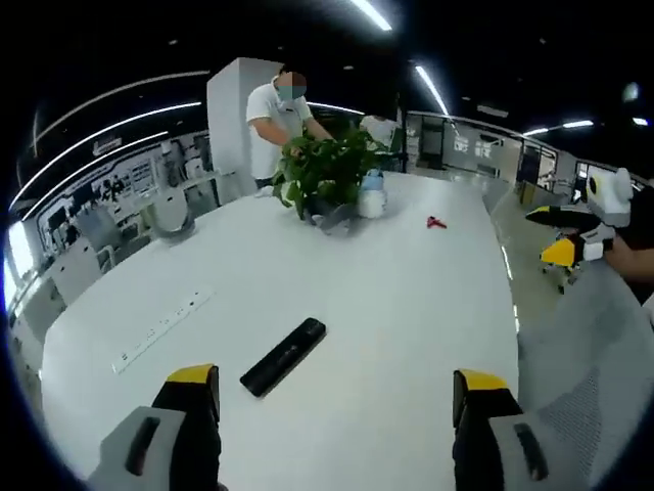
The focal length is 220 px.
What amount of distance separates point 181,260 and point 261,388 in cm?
49.9

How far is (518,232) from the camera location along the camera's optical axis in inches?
93.06

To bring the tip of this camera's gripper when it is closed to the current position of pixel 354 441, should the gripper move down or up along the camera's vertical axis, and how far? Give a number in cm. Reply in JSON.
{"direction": "down", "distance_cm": 15.1}

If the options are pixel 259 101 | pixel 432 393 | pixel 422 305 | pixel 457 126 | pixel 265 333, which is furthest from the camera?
pixel 457 126

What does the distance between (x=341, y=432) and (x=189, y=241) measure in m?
0.73

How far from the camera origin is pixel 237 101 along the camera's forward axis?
1740mm

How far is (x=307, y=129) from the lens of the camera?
1.23 metres

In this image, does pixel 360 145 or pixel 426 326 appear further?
pixel 360 145

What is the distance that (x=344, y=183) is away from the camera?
59.6 centimetres

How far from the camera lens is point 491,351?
0.26 metres

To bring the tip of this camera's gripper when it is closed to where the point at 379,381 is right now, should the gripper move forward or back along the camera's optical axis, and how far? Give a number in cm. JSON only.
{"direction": "forward", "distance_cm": 12.4}

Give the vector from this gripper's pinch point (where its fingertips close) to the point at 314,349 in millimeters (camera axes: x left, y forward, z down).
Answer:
(32, 171, 77)

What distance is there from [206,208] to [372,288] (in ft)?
8.88

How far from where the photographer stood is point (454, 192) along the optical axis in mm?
1049

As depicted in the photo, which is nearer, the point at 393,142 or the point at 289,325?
the point at 289,325

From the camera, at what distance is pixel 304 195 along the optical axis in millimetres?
625

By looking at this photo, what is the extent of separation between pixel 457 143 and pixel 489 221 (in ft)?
15.18

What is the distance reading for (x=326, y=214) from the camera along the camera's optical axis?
64.1 cm

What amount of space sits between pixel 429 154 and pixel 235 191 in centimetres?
421.4

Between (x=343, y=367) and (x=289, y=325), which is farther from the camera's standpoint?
(x=289, y=325)

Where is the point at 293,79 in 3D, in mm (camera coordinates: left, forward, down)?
(266, 933, -1097)

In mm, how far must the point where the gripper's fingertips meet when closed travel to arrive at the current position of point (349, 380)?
165

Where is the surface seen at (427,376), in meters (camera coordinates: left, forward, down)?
(-0.121, 0.244, 0.156)

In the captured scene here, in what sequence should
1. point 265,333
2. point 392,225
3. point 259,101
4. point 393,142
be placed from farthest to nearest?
1. point 393,142
2. point 259,101
3. point 392,225
4. point 265,333

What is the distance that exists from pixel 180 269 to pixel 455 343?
657mm

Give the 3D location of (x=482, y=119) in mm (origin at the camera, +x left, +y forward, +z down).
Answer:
(-3316, 3279, -3255)

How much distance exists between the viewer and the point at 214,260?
0.51 m
